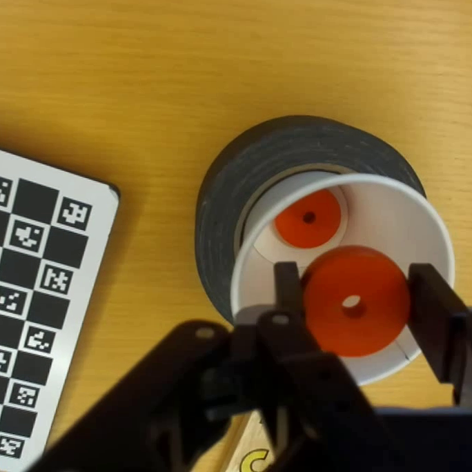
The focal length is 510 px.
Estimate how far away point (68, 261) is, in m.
0.27
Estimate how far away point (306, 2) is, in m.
0.27
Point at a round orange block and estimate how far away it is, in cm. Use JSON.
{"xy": [365, 331], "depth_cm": 16.5}
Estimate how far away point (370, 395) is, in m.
0.34
